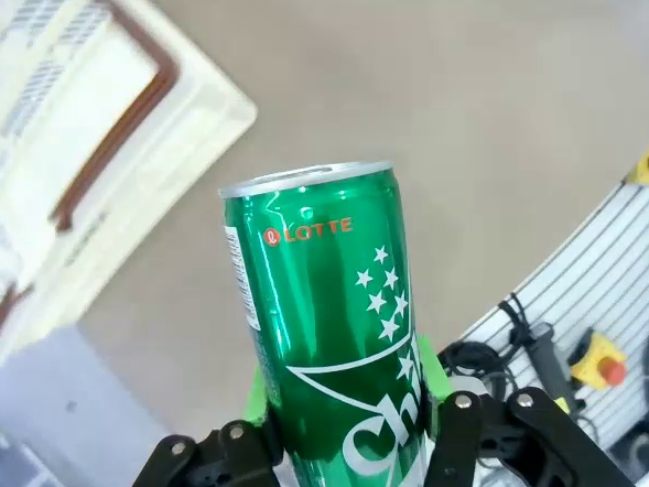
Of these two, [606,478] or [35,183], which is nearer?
[606,478]

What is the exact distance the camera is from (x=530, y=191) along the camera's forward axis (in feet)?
1.330

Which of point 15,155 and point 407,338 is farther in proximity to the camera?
point 15,155

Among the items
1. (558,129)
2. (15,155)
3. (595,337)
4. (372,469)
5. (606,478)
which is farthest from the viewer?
(595,337)

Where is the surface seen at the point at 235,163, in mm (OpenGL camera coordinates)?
(-98, 89, -429)

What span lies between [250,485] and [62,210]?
24.5 cm

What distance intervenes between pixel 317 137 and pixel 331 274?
34.1 cm

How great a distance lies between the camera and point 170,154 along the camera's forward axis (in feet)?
1.028

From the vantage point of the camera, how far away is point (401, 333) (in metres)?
0.108

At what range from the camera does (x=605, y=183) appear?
1.290ft

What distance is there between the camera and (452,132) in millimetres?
404

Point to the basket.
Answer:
[76,169]

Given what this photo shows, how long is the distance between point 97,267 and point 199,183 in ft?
0.490

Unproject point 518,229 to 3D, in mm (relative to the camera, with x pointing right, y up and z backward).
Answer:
(218, 17, -414)

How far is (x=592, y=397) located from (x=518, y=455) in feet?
2.274

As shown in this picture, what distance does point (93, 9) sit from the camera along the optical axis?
356 millimetres

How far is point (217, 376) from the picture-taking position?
47.4 cm

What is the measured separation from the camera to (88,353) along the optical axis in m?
0.489
